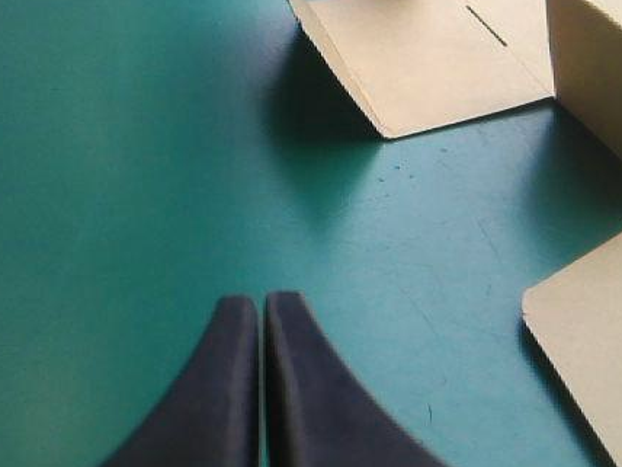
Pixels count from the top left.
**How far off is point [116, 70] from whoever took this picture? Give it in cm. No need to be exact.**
Around 50 centimetres.

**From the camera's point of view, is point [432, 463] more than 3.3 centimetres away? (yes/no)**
yes

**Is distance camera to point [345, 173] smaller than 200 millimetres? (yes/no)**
no

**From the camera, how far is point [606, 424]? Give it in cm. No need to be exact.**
Depth: 29 centimetres.

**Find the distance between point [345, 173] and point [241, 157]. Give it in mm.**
Around 62 millimetres.

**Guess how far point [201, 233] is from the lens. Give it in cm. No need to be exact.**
It's 38 centimetres away.

